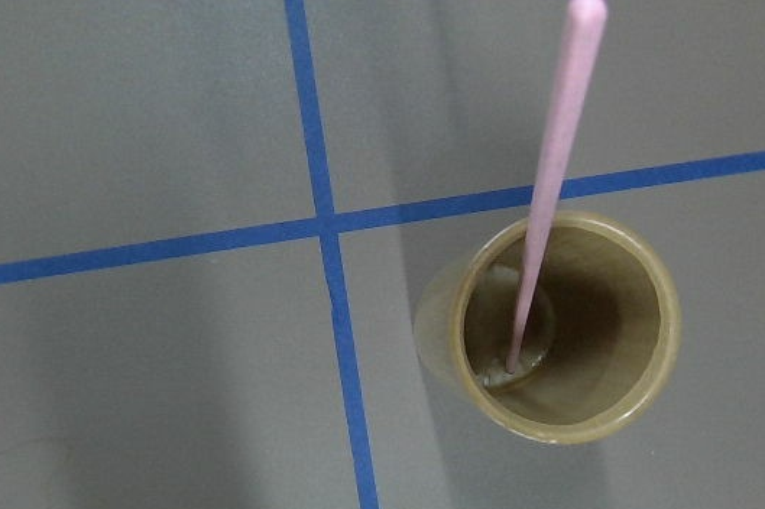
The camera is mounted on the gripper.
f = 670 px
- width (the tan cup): 0.080 m
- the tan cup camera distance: 0.289 m
